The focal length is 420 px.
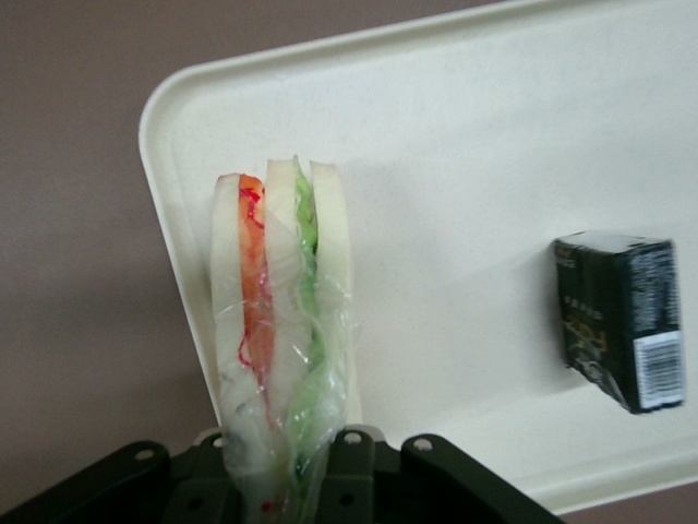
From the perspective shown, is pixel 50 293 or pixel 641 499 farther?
pixel 641 499

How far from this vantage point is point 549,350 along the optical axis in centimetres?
23.3

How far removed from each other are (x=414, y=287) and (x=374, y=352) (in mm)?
41

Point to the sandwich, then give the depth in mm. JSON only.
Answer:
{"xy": [281, 328], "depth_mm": 117}

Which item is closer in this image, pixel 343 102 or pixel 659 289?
pixel 659 289

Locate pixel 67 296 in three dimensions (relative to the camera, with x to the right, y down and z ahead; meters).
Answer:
(-0.146, 0.015, 0.215)

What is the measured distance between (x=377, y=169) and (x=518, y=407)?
15.3cm

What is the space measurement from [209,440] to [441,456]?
62 millimetres

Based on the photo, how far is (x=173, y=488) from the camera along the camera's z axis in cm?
9.6

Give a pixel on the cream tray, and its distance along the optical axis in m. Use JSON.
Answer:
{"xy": [457, 132], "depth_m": 0.213}

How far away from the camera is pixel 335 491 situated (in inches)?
3.46

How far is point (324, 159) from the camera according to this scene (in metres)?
0.211

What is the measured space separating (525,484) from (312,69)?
0.839 ft

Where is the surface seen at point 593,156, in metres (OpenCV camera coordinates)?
(0.126, -0.058, 0.219)

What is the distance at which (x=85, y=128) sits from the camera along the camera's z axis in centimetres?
20.4

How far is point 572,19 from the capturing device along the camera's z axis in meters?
0.209

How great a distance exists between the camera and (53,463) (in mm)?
227

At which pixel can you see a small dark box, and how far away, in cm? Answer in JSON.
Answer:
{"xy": [620, 318], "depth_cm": 17.9}

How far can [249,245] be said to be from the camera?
4.92 inches

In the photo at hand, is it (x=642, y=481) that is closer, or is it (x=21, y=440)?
(x=21, y=440)
